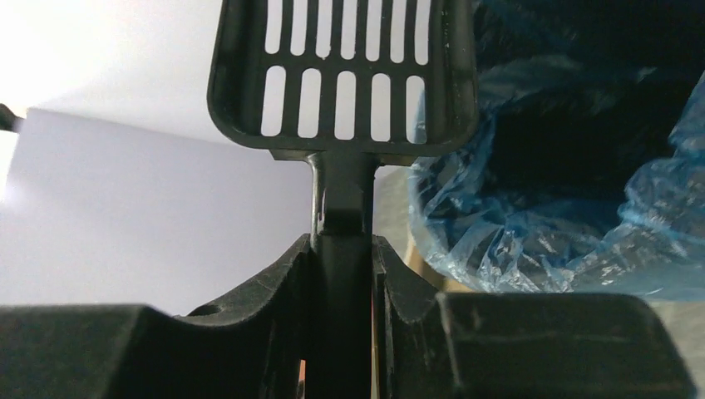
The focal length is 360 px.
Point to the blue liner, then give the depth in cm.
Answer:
(582, 208), 18.8 cm

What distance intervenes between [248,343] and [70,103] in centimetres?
95.9

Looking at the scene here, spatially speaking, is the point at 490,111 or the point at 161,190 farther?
the point at 161,190

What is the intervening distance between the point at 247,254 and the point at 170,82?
435mm

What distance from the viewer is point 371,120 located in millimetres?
153

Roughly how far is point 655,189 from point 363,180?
0.363 ft

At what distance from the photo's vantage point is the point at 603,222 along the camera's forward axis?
17.2 cm

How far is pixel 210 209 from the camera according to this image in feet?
2.961

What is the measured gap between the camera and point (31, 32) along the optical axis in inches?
23.51

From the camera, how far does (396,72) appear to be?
0.525 feet

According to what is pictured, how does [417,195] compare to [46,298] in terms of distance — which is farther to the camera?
[46,298]

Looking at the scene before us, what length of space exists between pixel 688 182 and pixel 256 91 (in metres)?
0.166

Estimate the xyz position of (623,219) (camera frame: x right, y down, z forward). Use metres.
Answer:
(0.108, 0.009, 0.145)

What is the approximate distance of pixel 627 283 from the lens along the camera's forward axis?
142 mm

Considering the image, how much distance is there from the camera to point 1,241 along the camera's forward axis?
73.3 centimetres

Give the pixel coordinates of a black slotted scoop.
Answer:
(342, 75)

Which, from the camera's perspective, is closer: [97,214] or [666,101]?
[666,101]

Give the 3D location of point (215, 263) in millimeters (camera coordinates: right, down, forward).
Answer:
(-351, 162, 881)

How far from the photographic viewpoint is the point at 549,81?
30.8cm
